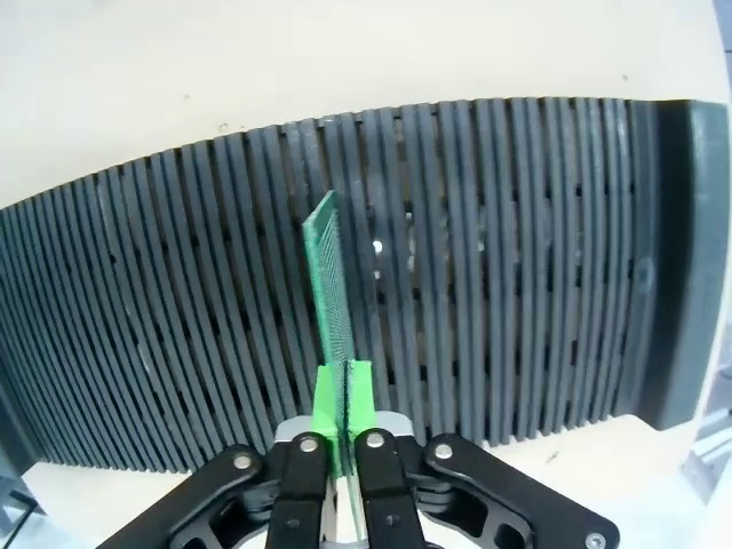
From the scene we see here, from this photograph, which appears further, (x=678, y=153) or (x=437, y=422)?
(x=437, y=422)

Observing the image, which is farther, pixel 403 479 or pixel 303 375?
pixel 303 375

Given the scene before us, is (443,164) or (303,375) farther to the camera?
(303,375)

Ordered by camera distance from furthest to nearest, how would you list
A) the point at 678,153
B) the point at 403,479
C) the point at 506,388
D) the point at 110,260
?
the point at 506,388
the point at 110,260
the point at 678,153
the point at 403,479

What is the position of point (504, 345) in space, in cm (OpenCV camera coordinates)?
(6.7, 3.0, 19.2)

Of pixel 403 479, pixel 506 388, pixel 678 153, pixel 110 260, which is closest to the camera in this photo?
pixel 403 479

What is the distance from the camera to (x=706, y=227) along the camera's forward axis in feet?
0.49

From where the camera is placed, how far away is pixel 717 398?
114.9 cm

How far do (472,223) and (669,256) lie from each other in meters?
0.11

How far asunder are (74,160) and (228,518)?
0.658 ft

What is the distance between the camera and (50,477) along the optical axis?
0.25 meters

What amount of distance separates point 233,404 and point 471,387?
0.12 m

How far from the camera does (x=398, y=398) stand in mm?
199

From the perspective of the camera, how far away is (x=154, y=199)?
0.17 metres

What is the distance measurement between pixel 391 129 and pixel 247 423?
164 millimetres

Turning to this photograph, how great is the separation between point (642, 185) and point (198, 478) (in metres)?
0.21

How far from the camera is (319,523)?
0.08 meters

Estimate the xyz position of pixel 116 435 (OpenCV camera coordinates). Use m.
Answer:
(-0.153, 0.092, 0.209)

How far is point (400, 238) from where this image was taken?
17.5 centimetres

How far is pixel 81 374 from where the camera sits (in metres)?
0.20

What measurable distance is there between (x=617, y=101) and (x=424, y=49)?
0.09 m

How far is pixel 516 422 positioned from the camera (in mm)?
208

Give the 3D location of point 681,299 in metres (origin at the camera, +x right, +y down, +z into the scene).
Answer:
(0.156, 0.008, 0.165)
